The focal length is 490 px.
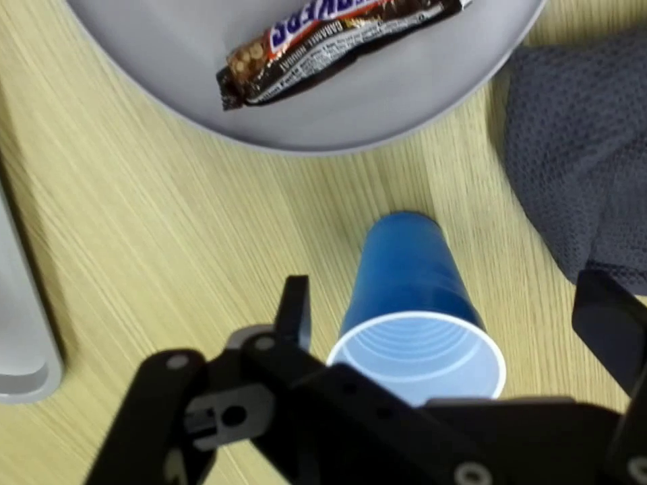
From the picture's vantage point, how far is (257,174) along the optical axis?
12.89 inches

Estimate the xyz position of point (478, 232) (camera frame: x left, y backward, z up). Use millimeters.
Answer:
(-109, -339, 7)

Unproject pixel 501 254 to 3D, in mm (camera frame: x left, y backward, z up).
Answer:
(-128, -347, -8)

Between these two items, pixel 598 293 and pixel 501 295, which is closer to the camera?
pixel 598 293

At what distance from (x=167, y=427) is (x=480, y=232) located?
0.288 metres

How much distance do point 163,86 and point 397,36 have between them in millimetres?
136

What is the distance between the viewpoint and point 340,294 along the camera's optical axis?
1.246ft

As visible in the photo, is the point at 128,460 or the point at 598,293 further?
the point at 598,293

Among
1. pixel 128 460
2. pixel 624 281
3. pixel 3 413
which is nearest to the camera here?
pixel 128 460

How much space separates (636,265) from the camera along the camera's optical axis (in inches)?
12.20

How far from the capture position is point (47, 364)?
42.3cm

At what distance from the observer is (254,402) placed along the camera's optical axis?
4.21 inches

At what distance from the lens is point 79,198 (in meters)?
0.349

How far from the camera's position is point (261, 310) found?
395mm

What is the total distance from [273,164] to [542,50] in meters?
0.170

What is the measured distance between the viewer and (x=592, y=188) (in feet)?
0.820

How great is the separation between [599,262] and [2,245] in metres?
0.423

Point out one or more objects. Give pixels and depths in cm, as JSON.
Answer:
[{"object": "tapered blue plastic cup", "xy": [407, 275], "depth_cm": 26.2}, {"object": "rumpled dark grey textured cloth", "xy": [641, 148], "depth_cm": 25.3}]
